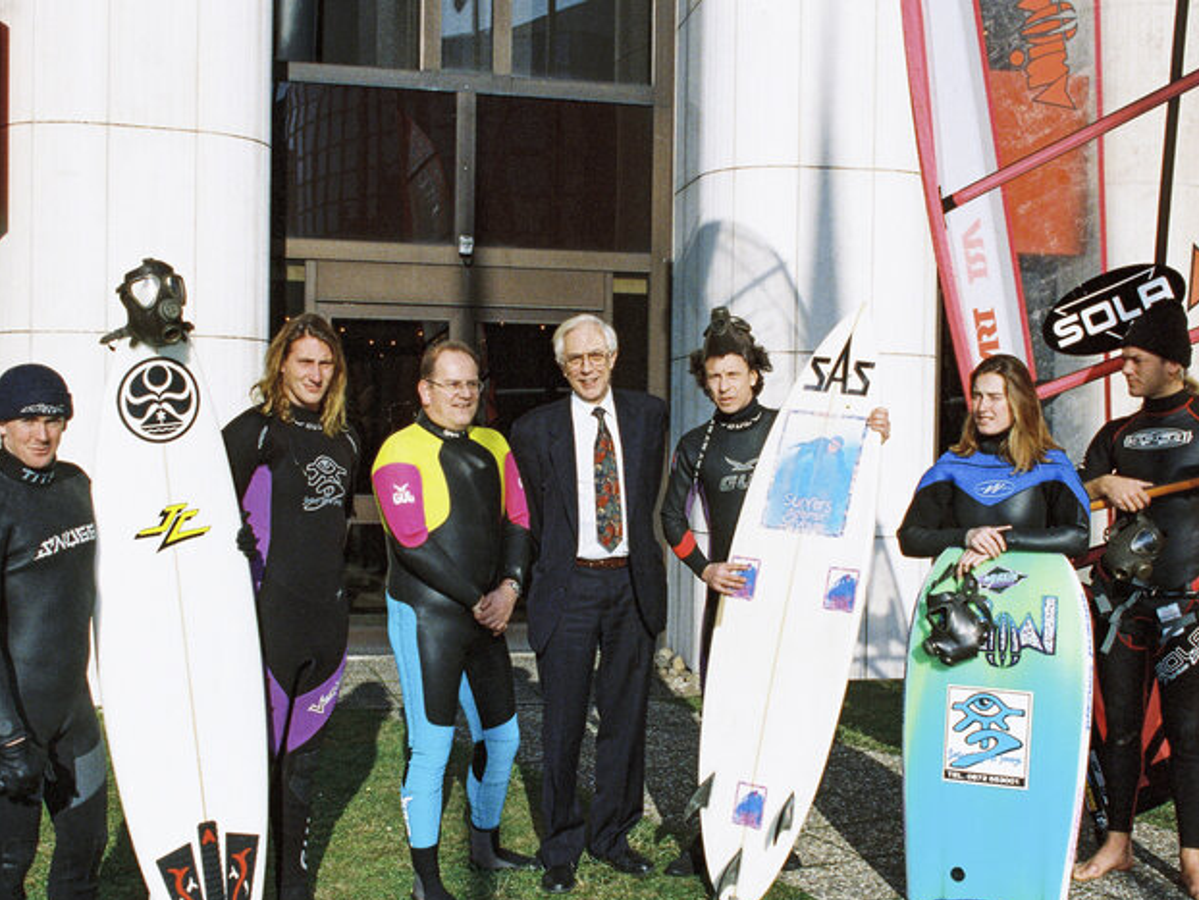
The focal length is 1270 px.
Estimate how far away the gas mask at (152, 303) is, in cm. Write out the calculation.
Edges: (100, 338), (189, 337)
Real span ≈ 23.0 cm
Span in pixels = √((189 − 100)² + (338 − 337)²) = 89 px
Depth = focal length × real span ÷ span in pixels = 1270 × 23.0 ÷ 89 = 328.2 cm
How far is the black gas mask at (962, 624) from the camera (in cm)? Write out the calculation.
Edges: (949, 574), (949, 666)
Real span ≈ 26.5 cm
Span in pixels = 666 − 574 = 92 px
Depth = focal length × real span ÷ span in pixels = 1270 × 26.5 ÷ 92 = 365.8 cm
